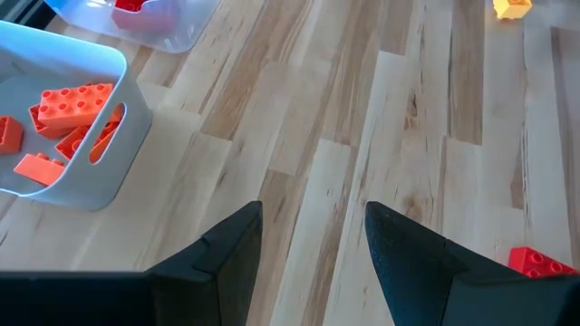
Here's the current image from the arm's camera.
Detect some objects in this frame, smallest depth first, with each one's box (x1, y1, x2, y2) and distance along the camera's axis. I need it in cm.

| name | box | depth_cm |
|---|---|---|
| orange toy brick | [14, 153, 64, 186] | 25.7 |
| red toy brick | [508, 247, 579, 278] | 25.7 |
| orange toy brick | [38, 84, 121, 129] | 26.5 |
| orange toy brick | [55, 122, 119, 163] | 27.8 |
| red toy brick | [55, 126, 89, 160] | 27.8 |
| orange toy brick | [29, 104, 73, 139] | 28.4 |
| light blue plastic bin | [0, 21, 152, 210] | 30.3 |
| clear plastic container | [45, 0, 218, 53] | 32.6 |

